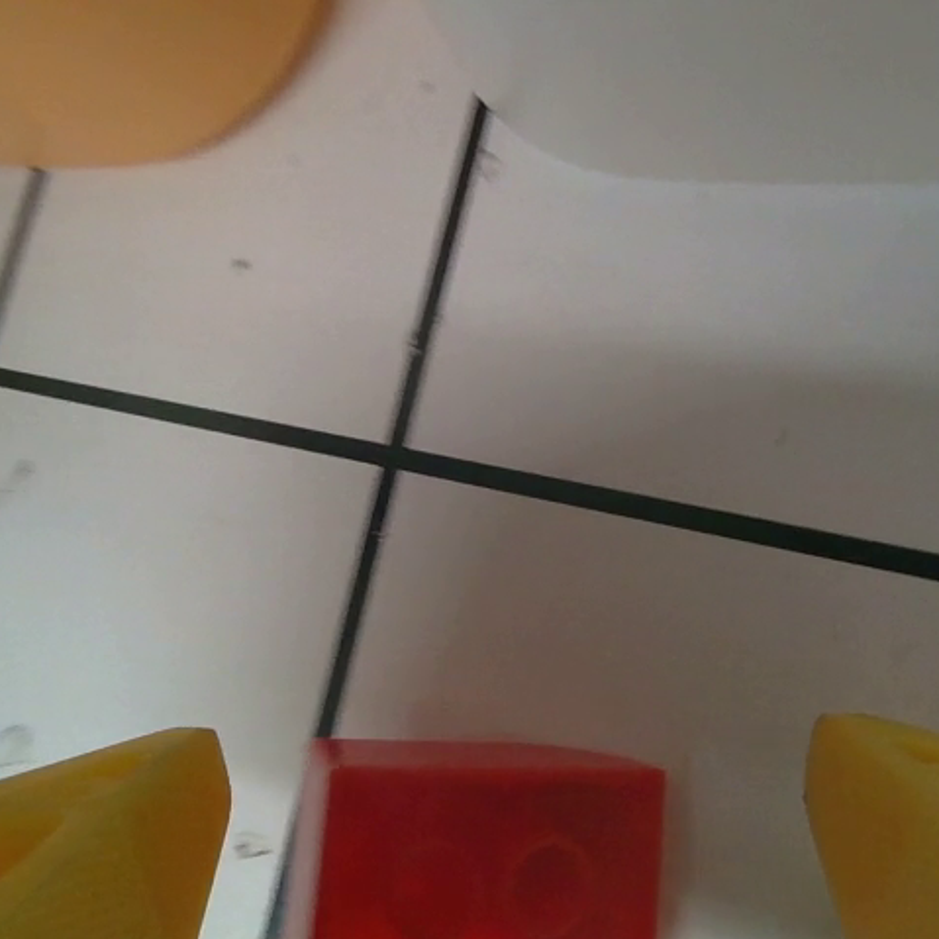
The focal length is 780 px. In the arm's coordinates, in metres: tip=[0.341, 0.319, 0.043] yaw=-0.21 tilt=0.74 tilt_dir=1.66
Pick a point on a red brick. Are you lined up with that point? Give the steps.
Red brick: pixel (489, 843)
Where the gripper would land if it went straight down: (538, 752)
Error right in the image ≈ -0.006 m
Error up in the image ≈ -0.010 m
Image right, in the arm's axes = (cos(yaw), sin(yaw)) = (cos(-0.21), sin(-0.21)) = (0.978, -0.208)
Image up, in the arm's axes = (-sin(yaw), cos(yaw)) = (0.208, 0.978)
Move = error right × image right + error up × image up = -0.006 × (0.978, -0.208) + (-0.010) × (0.208, 0.978) = (-0.008, -0.009) m
New position = tip + move = (0.341, 0.319) + (-0.008, -0.009) = (0.333, 0.310) m
Length of the move = √((-0.008)² + (-0.009)²) = 0.012 m
Lined up (within 0.02 m)? 0.012 < 0.02, so yes
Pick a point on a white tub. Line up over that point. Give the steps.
White tub: pixel (792, 79)
Where the gripper would land if it went straight down: (538, 752)
Error right in the image ≈ 0.039 m
Error up in the image ≈ 0.079 m
Image right, in the arm's axes = (cos(yaw), sin(yaw)) = (cos(-0.21), sin(-0.21)) = (0.978, -0.208)
Image up, in the arm's axes = (-sin(yaw), cos(yaw)) = (0.208, 0.978)
Move = error right × image right + error up × image up = 0.039 × (0.978, -0.208) + 0.079 × (0.208, 0.978) = (0.055, 0.069) m
New position = tip + move = (0.341, 0.319) + (0.055, 0.069) = (0.396, 0.388) m
Length of the move = √(0.055² + 0.069²) = 0.088 m
Lined up already (within 0.02 m)? 0.088 ≥ 0.02, so no
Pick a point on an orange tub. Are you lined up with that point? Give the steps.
Orange tub: pixel (65, 79)
Where the gripper would land if it went straight down: (538, 752)
Error right in the image ≈ -0.070 m
Error up in the image ≈ 0.106 m
Image right, in the arm's axes = (cos(yaw), sin(yaw)) = (cos(-0.21), sin(-0.21)) = (0.978, -0.208)
Image up, in the arm's axes = (-sin(yaw), cos(yaw)) = (0.208, 0.978)
Move = error right × image right + error up × image up = -0.070 × (0.978, -0.208) + 0.106 × (0.208, 0.978) = (-0.046, 0.118) m
New position = tip + move = (0.341, 0.319) + (-0.046, 0.118) = (0.295, 0.437) m
Length of the move = √((-0.046)² + 0.118²) = 0.127 m
Lined up (within 0.02 m)? 0.127 ≥ 0.02, so no
